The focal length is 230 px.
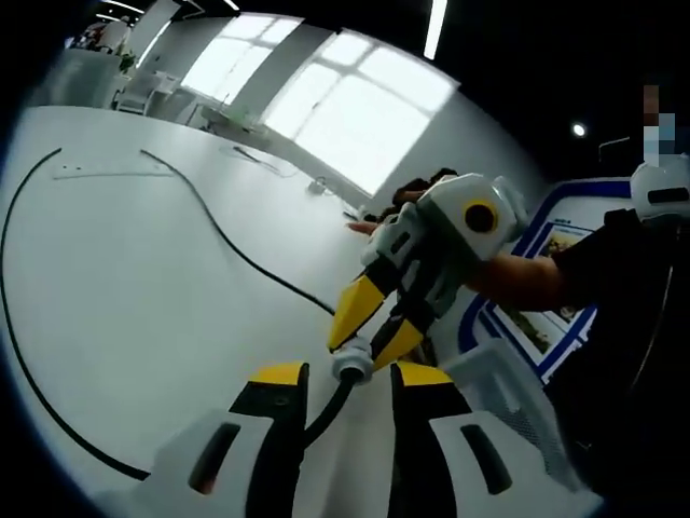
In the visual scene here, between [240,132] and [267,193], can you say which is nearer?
[267,193]

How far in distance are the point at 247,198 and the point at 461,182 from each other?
1.751 ft

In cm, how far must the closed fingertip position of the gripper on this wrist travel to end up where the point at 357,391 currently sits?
16.1

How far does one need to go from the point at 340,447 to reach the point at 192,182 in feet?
1.75

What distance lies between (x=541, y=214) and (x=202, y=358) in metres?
2.81

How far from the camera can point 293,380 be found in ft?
0.26

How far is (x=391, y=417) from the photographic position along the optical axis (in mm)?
232

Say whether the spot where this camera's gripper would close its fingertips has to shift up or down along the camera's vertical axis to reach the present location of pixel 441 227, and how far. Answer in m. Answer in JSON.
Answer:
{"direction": "up", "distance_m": 0.087}

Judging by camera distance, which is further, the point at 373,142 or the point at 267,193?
the point at 373,142

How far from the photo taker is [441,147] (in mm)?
2072

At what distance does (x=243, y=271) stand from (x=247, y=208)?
245 mm

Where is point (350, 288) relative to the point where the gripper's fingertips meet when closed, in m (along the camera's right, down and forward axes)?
(-0.002, -0.041, 0.027)

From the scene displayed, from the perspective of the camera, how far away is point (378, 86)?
2.05 m

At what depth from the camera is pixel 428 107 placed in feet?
6.59

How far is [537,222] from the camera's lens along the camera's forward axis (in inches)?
70.36

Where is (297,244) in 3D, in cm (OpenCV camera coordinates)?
(-11.5, -3.8, 49.9)

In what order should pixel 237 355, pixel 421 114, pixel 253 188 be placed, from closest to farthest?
pixel 237 355, pixel 253 188, pixel 421 114

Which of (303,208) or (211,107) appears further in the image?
(211,107)

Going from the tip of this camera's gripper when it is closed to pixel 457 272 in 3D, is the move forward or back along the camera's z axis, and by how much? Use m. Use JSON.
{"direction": "forward", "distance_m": 0.068}

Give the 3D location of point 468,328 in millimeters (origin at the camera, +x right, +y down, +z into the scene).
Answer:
(1241, 698, 2066)

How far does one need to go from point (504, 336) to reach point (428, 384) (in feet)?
6.38

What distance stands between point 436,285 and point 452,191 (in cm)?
7.3

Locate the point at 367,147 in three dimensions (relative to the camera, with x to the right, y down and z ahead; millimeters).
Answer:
(199, -1240, 2264)

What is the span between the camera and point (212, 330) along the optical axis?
0.612 ft

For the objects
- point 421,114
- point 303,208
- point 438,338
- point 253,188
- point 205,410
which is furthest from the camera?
point 438,338

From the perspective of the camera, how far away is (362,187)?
2.38m

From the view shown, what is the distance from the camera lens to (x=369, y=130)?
2209mm
